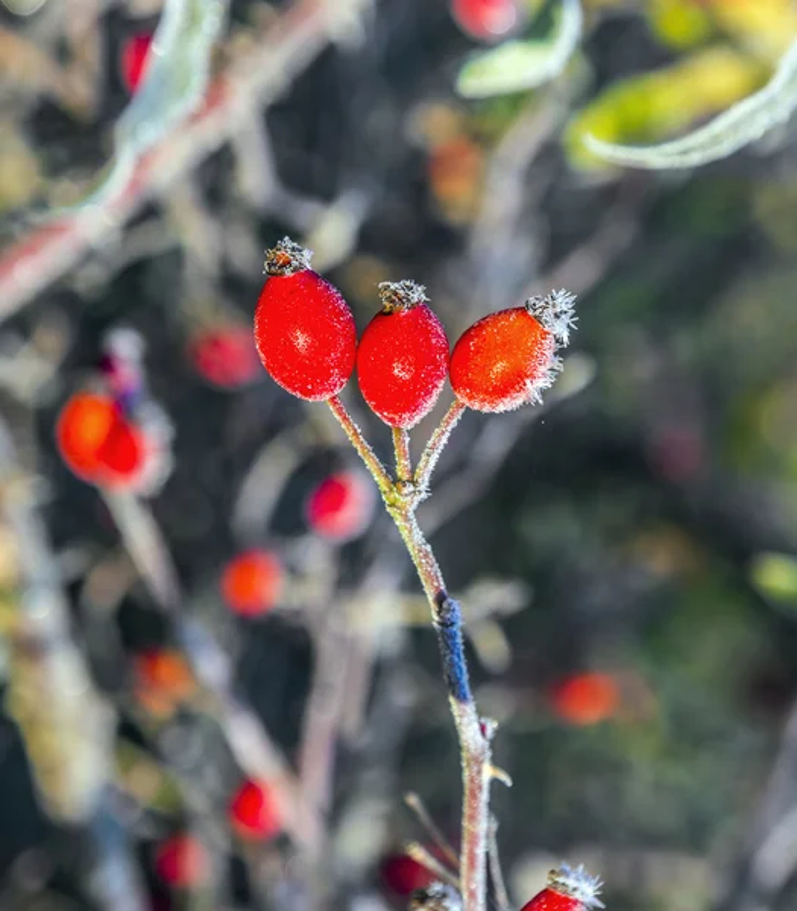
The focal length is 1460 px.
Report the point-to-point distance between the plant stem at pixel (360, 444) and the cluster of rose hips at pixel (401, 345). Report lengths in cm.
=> About 1.6 centimeters
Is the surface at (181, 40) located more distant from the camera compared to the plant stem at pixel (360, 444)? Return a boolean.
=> True
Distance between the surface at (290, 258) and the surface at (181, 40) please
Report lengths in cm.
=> About 8.1 centimeters
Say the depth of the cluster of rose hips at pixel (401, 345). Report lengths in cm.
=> About 17.6 centimeters
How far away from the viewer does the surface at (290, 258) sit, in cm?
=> About 18.1 centimeters
